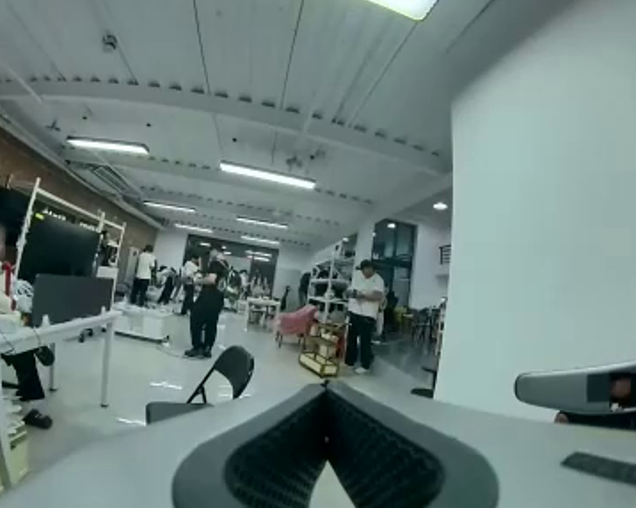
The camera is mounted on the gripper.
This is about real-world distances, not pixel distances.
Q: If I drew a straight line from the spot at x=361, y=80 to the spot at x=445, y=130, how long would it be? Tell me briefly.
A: ~1.0m
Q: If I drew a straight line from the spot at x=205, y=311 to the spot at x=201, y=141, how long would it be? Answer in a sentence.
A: My estimate is 2.3m.
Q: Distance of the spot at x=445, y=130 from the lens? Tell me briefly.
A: 2.4m, roughly.
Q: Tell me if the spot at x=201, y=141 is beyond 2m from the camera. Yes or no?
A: yes
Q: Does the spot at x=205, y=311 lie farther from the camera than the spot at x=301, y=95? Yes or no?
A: yes
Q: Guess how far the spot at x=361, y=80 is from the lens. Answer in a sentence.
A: I'd say 2.0m.
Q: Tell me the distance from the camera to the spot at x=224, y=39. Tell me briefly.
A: Around 1.7m.
